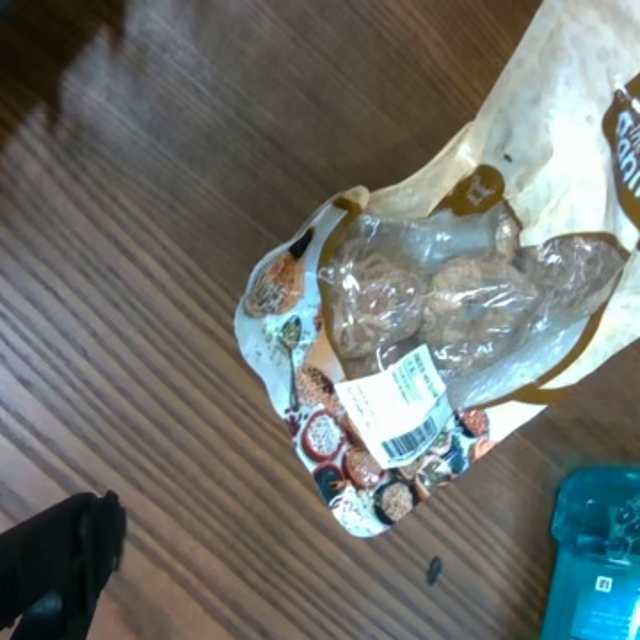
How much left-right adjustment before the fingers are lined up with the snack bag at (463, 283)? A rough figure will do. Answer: Right 1 in.
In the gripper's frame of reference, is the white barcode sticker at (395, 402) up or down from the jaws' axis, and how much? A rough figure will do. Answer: Down 2 in.
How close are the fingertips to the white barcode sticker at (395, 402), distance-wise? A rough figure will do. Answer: 5 in.
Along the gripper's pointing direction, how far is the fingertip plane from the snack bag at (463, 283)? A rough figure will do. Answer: 5 in.
